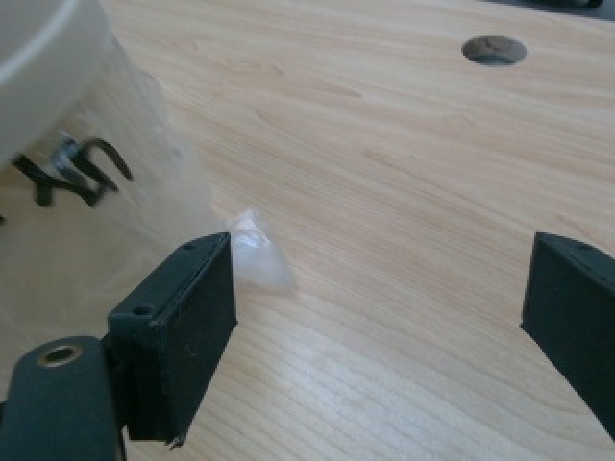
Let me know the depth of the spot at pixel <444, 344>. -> 17.4 cm
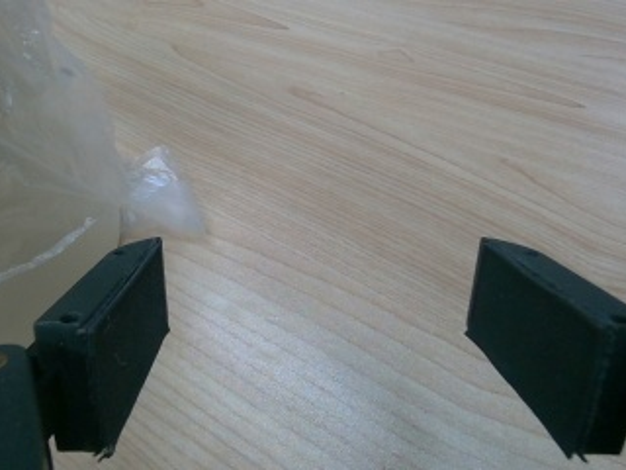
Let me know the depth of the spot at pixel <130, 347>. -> 7.5 cm
